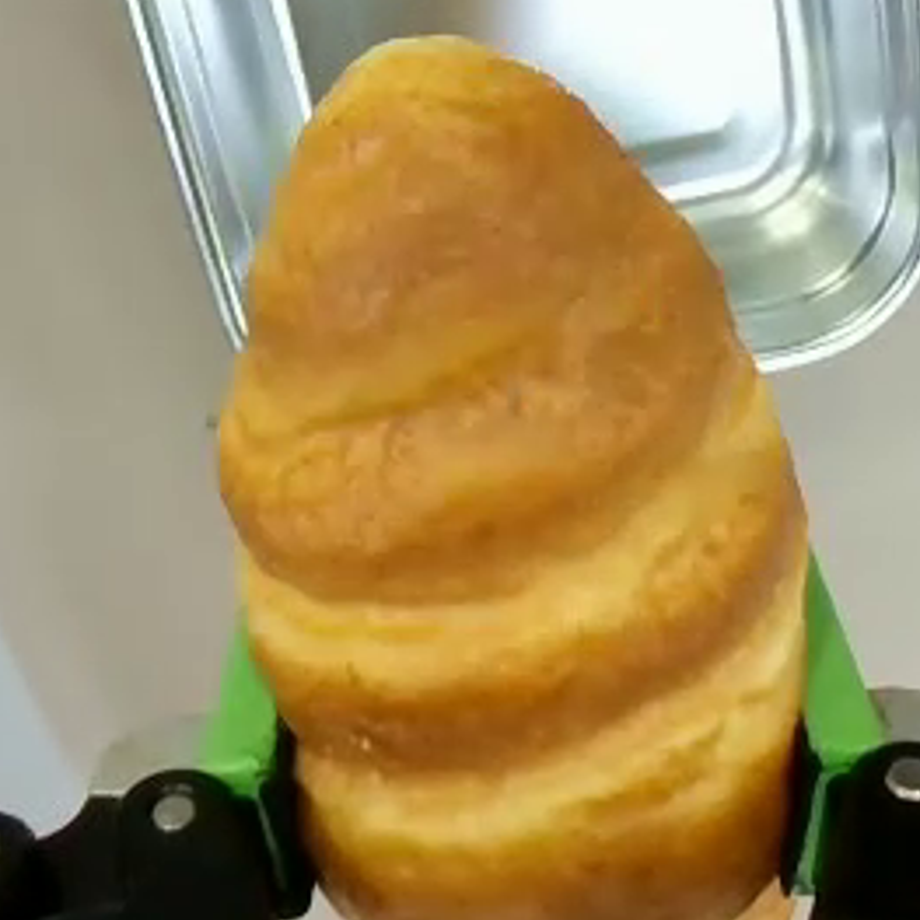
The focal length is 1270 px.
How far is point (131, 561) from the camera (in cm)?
30.8
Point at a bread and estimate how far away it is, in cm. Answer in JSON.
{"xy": [512, 529], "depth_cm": 9.8}
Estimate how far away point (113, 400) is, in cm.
29.0
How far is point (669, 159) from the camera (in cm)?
26.4
